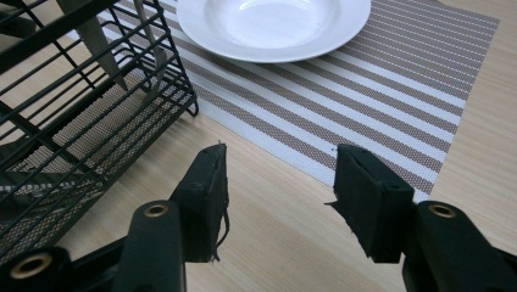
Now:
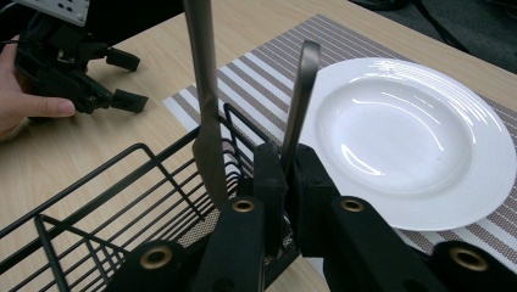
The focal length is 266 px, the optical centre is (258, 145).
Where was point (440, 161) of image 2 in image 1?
[320, 24]
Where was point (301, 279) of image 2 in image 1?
[207, 132]
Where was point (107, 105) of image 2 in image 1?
out of view
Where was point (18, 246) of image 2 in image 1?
out of view
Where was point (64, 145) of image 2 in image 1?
out of view
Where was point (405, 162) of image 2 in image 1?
[291, 31]
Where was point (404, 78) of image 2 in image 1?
out of view
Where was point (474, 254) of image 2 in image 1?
on the gripper
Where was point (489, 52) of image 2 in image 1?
out of view
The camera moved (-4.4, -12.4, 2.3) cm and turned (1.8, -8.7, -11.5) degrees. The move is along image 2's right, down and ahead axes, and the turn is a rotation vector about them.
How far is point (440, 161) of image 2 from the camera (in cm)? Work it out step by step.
Match in image 1: (320, 24)
Lens distortion: small
With the camera's turn undone = (320, 24) rotated by (-1.8, 8.7, 11.5) degrees = (387, 47)
Disparity in y = 47 - 161 = -114 px
Pixels from centre = 47 - 145 = -98 px
Depth = (focal length · move down - pixels from centre · move ahead) / disparity = (266 · (-12.4) - (-98) · 2.3) / (-114) = (-3298.4 - (-225.4)) / (-114) = -3073 / (-114) = 27.0 cm
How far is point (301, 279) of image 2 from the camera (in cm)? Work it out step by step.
Match in image 1: (207, 132)
Lens distortion: small
With the camera's turn undone = (207, 132) rotated by (-1.8, 8.7, 11.5) degrees = (250, 135)
Disparity in y = 135 - 279 = -144 px
Pixels from centre = 135 - 145 = -10 px
Depth = (focal length · move down - pixels from centre · move ahead) / disparity = (266 · (-12.4) - (-10) · 2.3) / (-144) = (-3298.4 - (-23)) / (-144) = -3275.4 / (-144) = 22.7 cm
